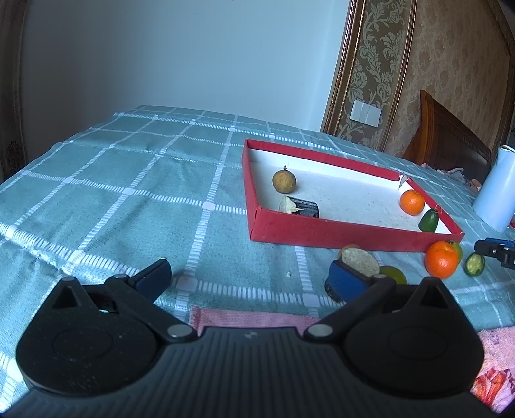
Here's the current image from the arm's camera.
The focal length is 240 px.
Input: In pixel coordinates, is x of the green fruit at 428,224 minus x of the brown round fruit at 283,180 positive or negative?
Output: positive
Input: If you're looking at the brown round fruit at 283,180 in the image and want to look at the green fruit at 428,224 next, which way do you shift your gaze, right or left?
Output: right
